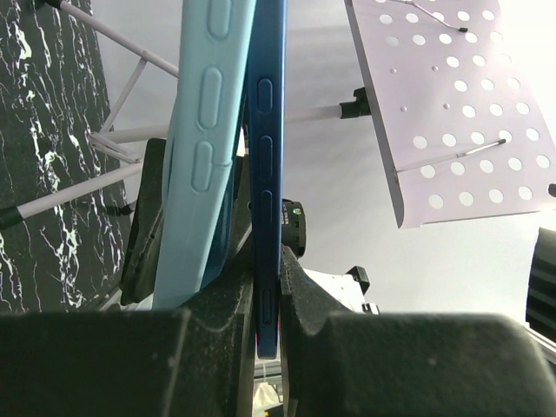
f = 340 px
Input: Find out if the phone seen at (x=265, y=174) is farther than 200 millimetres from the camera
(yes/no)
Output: No.
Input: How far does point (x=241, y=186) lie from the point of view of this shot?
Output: 224 millimetres.
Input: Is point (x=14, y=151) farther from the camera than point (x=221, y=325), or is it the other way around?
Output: Point (x=14, y=151).
